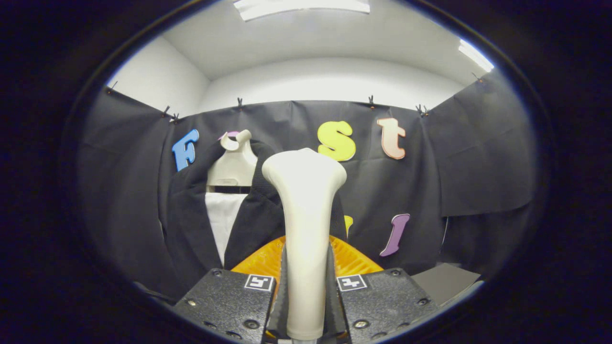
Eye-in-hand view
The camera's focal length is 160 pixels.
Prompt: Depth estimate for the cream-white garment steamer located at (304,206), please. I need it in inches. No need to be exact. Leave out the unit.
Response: 5

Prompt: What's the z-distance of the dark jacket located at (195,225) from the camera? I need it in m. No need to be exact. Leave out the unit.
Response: 0.22

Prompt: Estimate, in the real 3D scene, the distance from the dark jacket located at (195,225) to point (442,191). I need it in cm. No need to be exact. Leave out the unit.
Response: 107

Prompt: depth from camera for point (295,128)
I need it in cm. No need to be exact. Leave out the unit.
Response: 77

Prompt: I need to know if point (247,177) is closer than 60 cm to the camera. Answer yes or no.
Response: Yes

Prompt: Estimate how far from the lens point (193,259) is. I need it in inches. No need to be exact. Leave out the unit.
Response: 8

